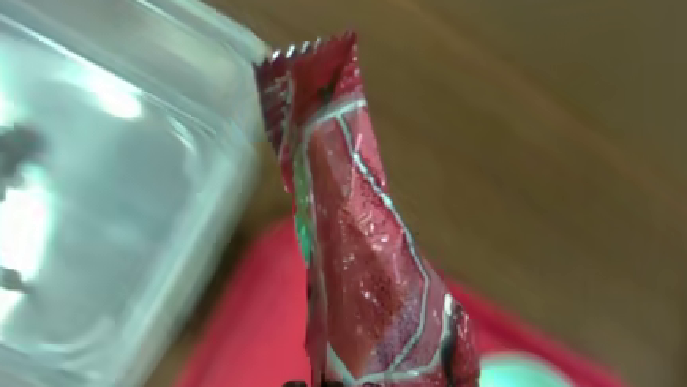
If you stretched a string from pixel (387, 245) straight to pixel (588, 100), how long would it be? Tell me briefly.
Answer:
Roughly 0.365 metres in a straight line.
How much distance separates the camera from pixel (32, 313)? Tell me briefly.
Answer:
0.258 metres or so.
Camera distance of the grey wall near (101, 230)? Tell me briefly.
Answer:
I don't see any grey wall in this image.
